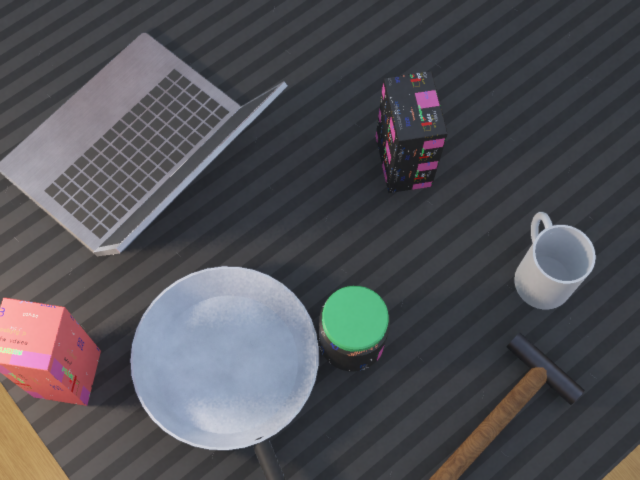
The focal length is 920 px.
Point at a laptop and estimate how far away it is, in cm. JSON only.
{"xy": [127, 145], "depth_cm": 131.7}
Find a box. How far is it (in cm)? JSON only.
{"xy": [410, 131], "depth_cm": 116.4}
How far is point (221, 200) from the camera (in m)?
1.301
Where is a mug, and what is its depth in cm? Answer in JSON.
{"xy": [557, 260], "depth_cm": 126.9}
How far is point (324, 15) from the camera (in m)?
1.418
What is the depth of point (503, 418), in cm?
116.8
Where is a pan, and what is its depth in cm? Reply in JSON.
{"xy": [225, 361], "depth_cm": 121.2}
